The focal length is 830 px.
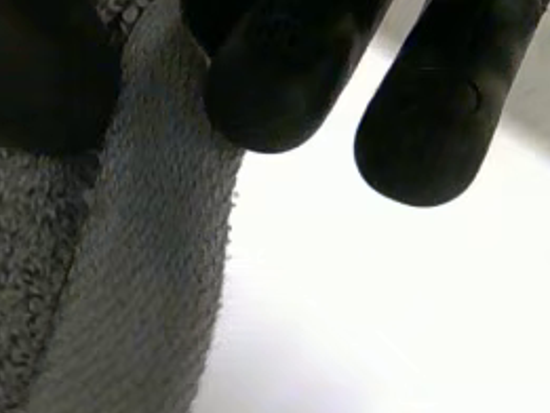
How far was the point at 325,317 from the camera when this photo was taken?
0.388m

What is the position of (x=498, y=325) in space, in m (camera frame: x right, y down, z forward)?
(0.109, 0.059, 0.430)

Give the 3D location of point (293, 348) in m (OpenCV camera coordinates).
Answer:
(0.008, 0.062, 0.369)

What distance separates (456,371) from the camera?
0.399 metres

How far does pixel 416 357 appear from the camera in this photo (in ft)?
1.295

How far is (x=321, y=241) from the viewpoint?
0.417 metres

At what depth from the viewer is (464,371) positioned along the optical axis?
1.316ft

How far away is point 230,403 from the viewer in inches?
13.33

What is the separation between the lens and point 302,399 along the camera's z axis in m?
0.355

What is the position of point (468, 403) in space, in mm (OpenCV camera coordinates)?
(86, 89, 390)

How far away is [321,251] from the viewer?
1.354 ft

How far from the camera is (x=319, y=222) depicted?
42.5cm
